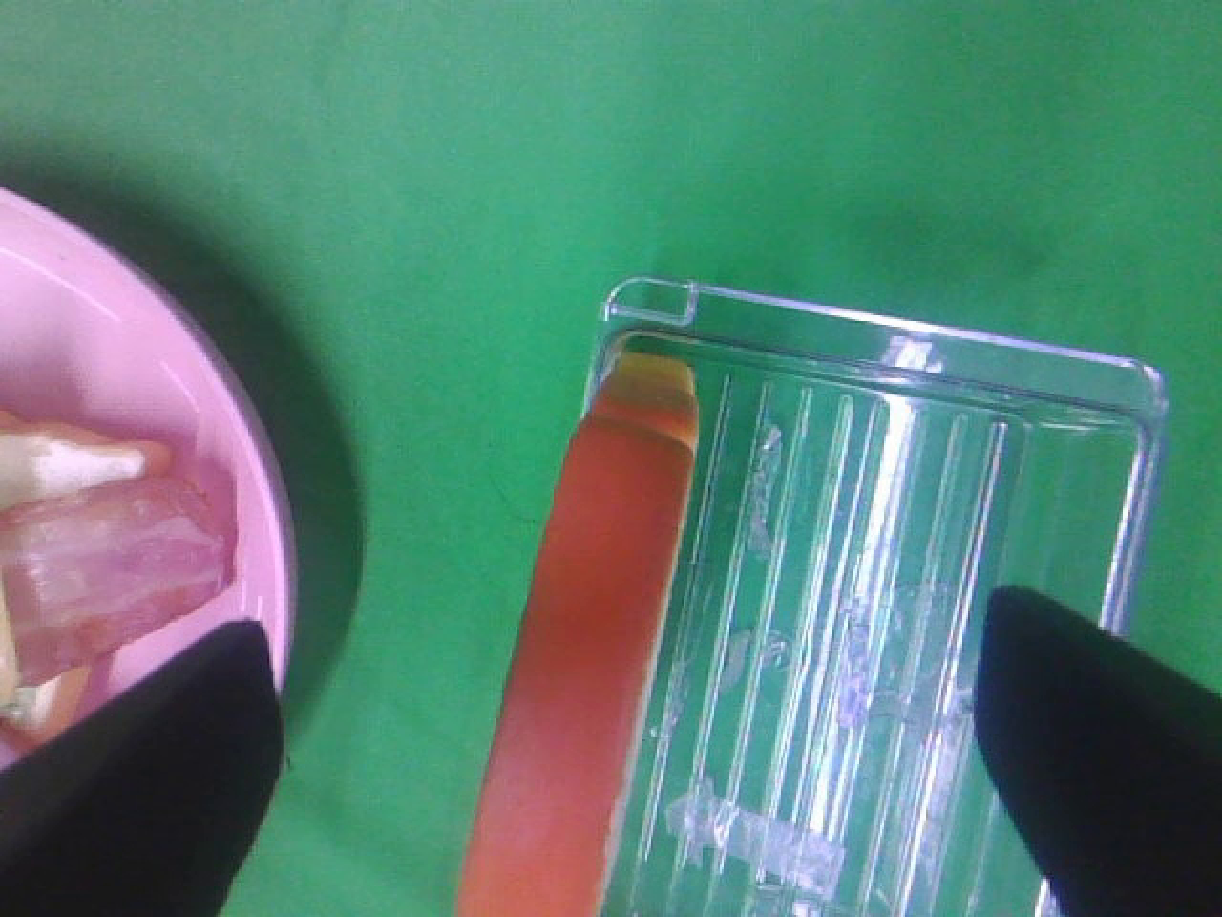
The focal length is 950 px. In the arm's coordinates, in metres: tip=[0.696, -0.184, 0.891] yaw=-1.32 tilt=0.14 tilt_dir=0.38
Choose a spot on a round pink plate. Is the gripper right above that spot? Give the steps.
Round pink plate: pixel (100, 354)
Spot straight below the gripper: (611, 619)
Offset right in the picture ≈ -0.136 m
Offset up in the picture ≈ 0.016 m
Picture right, in the arm's axes = (cos(yaw), sin(yaw)) = (cos(-1.32), sin(-1.32)) = (0.248, -0.969)
Picture up, in the arm's axes = (-sin(yaw), cos(yaw)) = (0.969, 0.248)
Move = offset right × picture right + offset up × picture up = -0.136 × (0.248, -0.969) + 0.016 × (0.969, 0.248) = (-0.018, 0.136) m
Target = tip + move = (0.696, -0.184) + (-0.018, 0.136) = (0.678, -0.048) m
Distance to move = √((-0.018)² + 0.136²) = 0.137 m
Lined up (within 0.02 m)? 0.137 ≥ 0.02, so no
